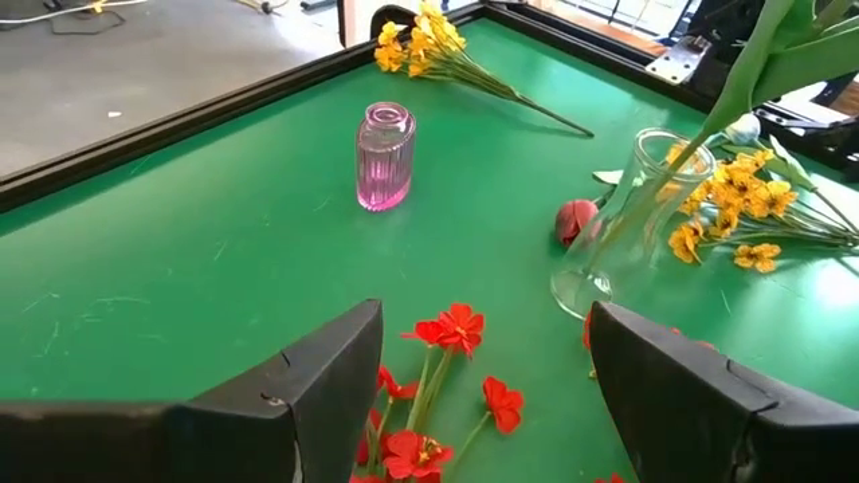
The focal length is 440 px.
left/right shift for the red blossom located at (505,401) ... 3.4 centimetres right.
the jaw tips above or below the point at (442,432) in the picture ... Above.
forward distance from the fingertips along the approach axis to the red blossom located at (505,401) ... 12.6 centimetres.
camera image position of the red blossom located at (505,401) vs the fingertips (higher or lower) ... Lower.
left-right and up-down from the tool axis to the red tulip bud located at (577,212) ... 11.6 centimetres right, then 4.7 centimetres down.
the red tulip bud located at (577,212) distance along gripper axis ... 27.4 centimetres.
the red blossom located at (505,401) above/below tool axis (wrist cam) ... 12.9 centimetres down.
